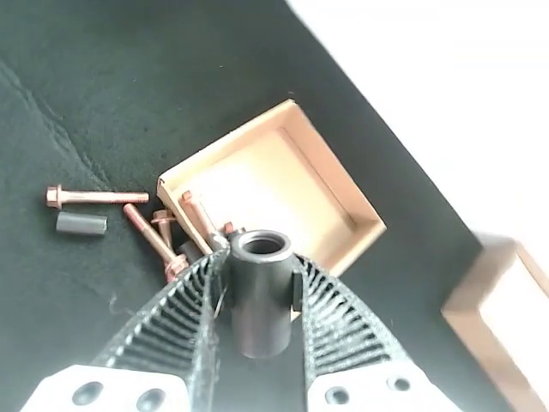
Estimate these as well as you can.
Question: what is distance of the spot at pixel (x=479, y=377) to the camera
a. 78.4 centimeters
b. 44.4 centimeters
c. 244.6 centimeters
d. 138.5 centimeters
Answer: b

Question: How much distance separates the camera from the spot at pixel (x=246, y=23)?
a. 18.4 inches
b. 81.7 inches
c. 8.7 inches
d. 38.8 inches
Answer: a

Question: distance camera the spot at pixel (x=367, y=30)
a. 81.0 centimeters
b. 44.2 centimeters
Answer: b

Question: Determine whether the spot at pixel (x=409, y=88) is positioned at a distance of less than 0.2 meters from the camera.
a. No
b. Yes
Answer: a

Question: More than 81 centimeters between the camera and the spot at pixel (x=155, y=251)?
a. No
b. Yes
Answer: a

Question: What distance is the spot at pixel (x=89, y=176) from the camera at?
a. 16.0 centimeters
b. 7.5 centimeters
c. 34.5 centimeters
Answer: c

